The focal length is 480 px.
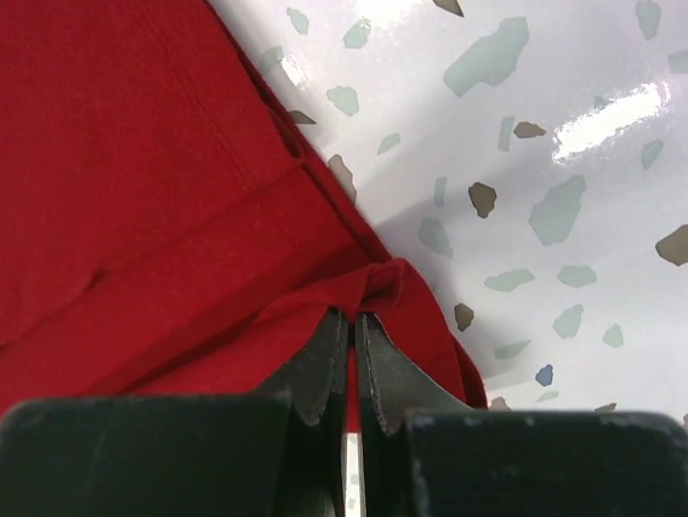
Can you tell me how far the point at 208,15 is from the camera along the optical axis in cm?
14.6

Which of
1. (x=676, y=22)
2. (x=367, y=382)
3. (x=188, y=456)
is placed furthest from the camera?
(x=676, y=22)

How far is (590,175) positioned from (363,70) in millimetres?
75

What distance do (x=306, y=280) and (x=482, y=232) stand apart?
0.07m

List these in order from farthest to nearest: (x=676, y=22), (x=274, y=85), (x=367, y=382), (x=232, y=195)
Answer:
(x=232, y=195), (x=274, y=85), (x=676, y=22), (x=367, y=382)

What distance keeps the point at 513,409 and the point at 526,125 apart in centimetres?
12.4

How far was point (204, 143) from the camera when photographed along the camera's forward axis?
0.548ft

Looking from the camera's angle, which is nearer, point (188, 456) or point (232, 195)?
point (188, 456)

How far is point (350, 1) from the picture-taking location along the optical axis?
13.5 cm

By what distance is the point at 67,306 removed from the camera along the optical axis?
0.23m

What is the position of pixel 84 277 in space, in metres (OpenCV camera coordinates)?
(-0.114, 0.008, 0.212)

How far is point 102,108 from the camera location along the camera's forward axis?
0.565 ft

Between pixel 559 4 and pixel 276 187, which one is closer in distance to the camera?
pixel 559 4

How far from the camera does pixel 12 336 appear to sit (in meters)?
0.25

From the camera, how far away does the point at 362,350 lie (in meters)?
0.10

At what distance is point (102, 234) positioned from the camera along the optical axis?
19.7 centimetres

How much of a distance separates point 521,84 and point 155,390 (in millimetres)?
212

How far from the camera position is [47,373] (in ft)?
0.86

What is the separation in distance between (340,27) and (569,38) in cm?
6.4

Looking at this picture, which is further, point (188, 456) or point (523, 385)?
point (523, 385)

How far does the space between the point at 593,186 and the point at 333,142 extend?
8.3 cm

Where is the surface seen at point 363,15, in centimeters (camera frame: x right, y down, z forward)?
(0.6, -7.0, 13.6)

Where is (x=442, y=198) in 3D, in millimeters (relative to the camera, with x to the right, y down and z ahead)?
(33, -20, 158)
